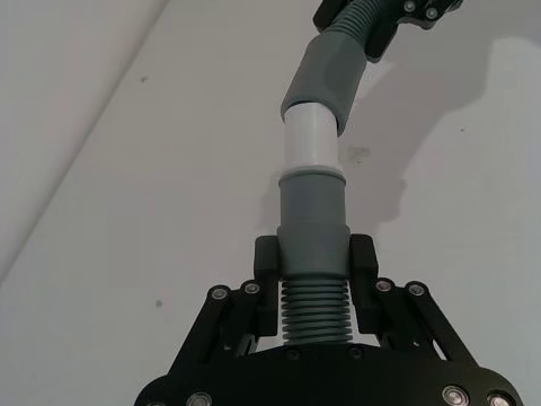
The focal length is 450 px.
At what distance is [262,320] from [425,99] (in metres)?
0.239

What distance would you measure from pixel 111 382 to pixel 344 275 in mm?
220

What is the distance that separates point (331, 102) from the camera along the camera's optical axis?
0.178 m

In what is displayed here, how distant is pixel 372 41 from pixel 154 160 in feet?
0.907

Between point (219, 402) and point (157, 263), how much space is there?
25.2 cm

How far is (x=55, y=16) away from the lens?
475 mm

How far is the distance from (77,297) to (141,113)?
0.681ft

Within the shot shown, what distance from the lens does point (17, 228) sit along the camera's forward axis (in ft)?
1.394

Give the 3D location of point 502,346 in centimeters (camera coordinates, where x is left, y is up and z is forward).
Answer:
(-12.1, -7.5, 22.3)

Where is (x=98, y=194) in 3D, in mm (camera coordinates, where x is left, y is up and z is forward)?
(162, 8, 428)

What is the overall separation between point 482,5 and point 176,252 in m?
0.314

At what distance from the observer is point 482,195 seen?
0.883ft

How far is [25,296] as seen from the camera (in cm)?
38.3

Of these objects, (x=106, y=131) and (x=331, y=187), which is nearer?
(x=331, y=187)

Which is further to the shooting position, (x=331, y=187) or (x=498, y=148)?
(x=498, y=148)

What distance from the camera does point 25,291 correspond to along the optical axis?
387mm

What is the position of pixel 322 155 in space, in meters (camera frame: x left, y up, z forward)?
(-0.020, 0.019, 0.171)

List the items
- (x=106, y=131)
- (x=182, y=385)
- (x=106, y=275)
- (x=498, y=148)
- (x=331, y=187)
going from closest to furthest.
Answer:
(x=182, y=385)
(x=331, y=187)
(x=498, y=148)
(x=106, y=275)
(x=106, y=131)

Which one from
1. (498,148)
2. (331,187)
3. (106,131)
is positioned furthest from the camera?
(106,131)

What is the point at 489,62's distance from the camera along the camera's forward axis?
314 mm

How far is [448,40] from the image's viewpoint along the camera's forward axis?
0.341 meters

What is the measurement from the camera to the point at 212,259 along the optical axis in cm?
33.4

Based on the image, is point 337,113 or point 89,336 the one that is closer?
point 337,113
